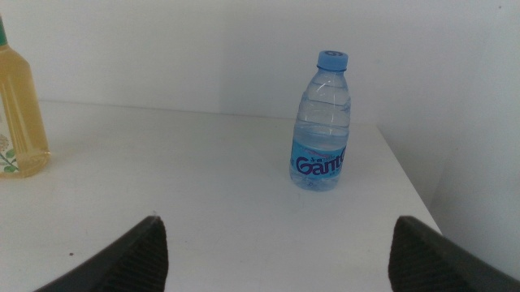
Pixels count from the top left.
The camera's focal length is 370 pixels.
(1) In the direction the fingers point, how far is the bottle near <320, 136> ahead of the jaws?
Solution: 29 centimetres.
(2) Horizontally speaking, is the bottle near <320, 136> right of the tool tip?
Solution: Yes.
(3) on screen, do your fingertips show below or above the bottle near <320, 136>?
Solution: Below.
